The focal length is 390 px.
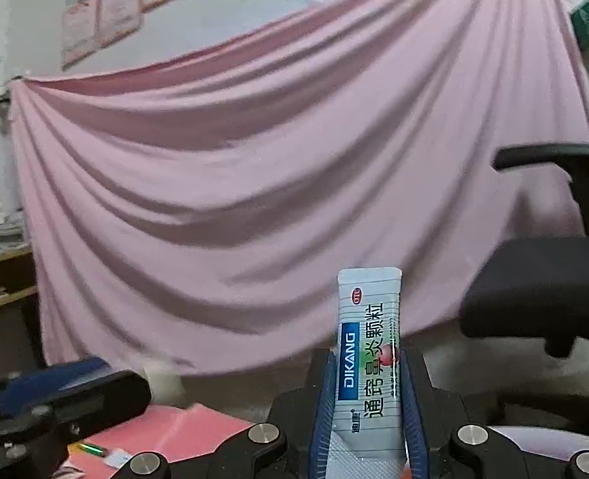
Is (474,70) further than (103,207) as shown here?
No

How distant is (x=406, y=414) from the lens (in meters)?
0.092

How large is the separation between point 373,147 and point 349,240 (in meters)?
0.251

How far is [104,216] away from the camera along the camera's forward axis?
113.3cm

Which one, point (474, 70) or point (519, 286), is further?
point (474, 70)

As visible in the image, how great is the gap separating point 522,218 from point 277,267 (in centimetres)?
67.0

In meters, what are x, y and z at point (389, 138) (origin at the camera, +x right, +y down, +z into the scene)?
(0.237, -0.262, 0.962)

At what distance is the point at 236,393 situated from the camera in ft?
4.008

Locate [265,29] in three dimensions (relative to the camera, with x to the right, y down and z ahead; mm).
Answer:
(-101, -593, 996)

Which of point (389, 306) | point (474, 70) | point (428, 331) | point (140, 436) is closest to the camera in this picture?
point (389, 306)

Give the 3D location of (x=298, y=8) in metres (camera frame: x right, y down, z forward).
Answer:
(-0.015, -0.683, 1.016)

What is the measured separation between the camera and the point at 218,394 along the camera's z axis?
4.056ft

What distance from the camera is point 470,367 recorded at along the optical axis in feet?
3.379

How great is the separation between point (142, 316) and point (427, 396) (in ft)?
3.914

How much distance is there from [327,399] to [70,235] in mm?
1317

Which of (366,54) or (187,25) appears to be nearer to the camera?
(366,54)

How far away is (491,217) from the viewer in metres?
0.912

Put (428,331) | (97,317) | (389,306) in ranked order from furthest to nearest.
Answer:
1. (97,317)
2. (428,331)
3. (389,306)

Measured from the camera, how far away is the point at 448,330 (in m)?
1.031

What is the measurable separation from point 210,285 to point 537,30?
3.847 feet

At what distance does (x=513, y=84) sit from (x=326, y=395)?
1.048 metres

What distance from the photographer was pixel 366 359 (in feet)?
0.385

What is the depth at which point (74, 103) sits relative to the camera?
1.135 metres
